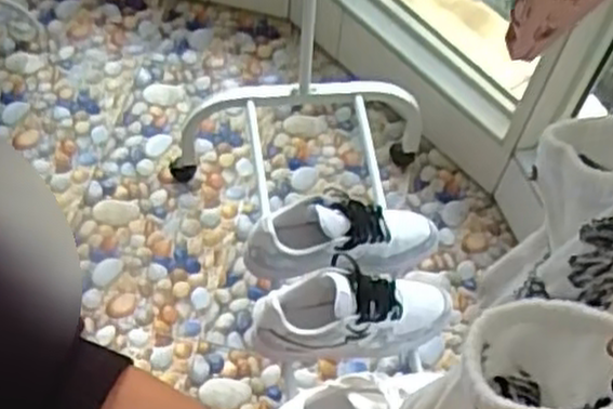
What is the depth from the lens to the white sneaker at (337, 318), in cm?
116.7
